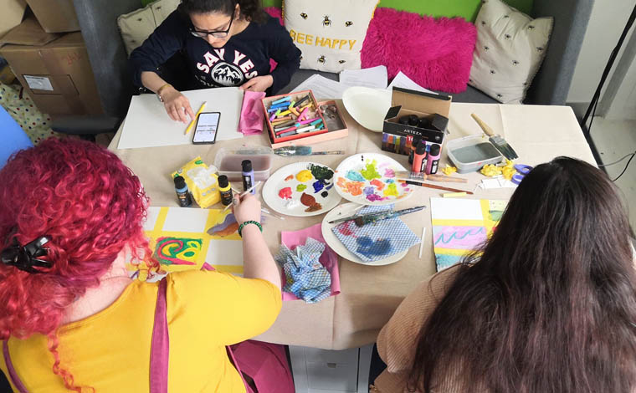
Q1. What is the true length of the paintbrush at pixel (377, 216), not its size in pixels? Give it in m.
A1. roughly 0.242 m

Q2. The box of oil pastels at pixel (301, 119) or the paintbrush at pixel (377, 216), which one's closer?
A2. the paintbrush

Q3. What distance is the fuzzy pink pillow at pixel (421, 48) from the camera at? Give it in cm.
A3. roughly 242.2 cm

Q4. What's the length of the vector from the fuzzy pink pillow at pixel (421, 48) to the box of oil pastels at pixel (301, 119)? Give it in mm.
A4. roughly 888 mm

